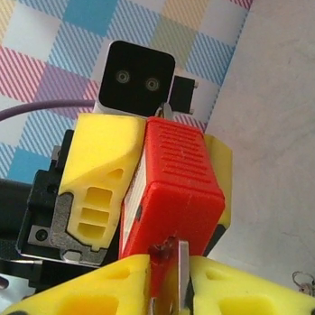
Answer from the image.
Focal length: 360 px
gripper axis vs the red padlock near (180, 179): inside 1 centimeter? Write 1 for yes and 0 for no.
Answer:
0
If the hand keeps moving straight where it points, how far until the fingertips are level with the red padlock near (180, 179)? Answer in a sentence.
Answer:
The forward offset of the red padlock near (180, 179) from the gripper's fingertips along the tool axis is 0.9 centimeters.
